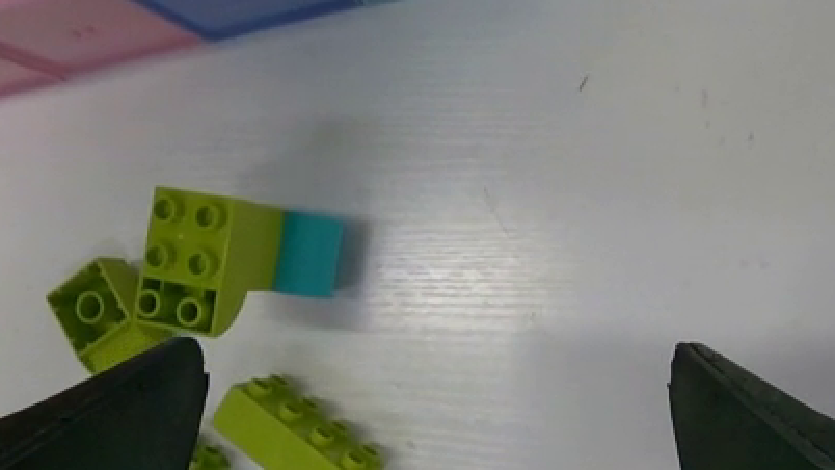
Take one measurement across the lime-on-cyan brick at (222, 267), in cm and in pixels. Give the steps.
Real size: about 4.6 cm
Opposite edges: (146, 254), (272, 277)
Size in pixels = sqrt((272 - 146)^2 + (277 - 254)^2) = 128 px
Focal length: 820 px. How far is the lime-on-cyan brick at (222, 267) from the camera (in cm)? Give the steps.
Distance = focal length * real size / size in pixels = 820 * 4.6 / 128 = 29.5 cm
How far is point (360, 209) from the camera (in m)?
0.34
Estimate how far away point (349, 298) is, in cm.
34.0
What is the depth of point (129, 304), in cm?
34.3
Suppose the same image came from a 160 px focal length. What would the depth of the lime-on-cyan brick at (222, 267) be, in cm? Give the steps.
Distance = focal length * real size / size in pixels = 160 * 4.6 / 128 = 5.8 cm
